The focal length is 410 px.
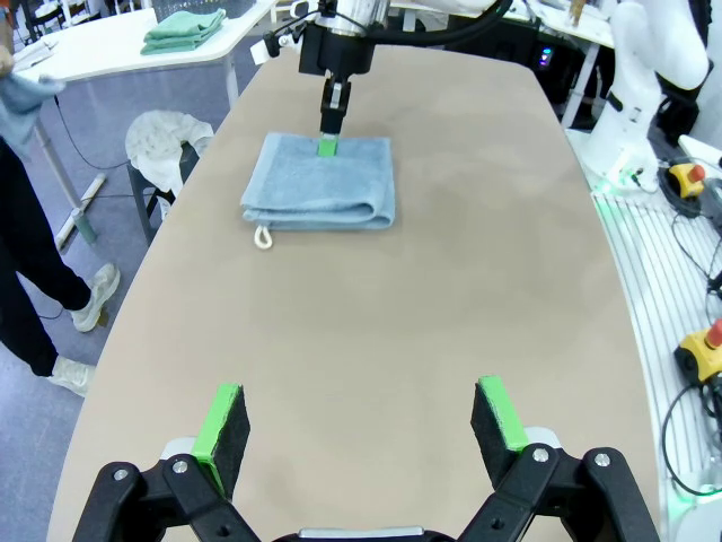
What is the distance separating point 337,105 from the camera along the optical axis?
0.469 meters

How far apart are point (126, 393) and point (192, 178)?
0.324 metres

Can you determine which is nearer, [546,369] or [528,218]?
[546,369]

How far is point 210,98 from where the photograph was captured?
2.357 m

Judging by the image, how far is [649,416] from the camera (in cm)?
34.9

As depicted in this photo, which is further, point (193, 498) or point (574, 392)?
point (574, 392)

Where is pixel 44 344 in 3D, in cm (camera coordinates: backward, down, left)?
(-104.1, 21.5, 102.5)

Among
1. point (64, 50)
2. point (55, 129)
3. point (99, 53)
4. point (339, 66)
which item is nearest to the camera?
point (339, 66)

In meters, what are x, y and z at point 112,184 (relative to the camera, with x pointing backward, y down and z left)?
(-1.867, -0.502, 1.316)

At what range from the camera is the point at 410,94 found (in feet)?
2.296

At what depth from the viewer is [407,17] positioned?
153.2 cm

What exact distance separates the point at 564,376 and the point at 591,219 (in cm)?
26.6

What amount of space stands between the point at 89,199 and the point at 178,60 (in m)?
1.350

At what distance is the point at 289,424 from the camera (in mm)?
349

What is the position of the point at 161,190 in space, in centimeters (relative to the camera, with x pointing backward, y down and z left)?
(-129.3, -30.9, 68.9)

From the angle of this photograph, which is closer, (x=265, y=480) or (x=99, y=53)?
(x=265, y=480)

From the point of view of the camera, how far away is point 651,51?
0.541 metres

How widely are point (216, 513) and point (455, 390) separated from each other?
0.329 m

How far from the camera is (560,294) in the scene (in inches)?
17.47

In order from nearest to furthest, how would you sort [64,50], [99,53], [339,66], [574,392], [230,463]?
[230,463] < [574,392] < [339,66] < [99,53] < [64,50]

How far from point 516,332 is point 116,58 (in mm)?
1161

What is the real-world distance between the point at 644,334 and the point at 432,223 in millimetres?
432

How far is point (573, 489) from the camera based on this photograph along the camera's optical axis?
83 millimetres
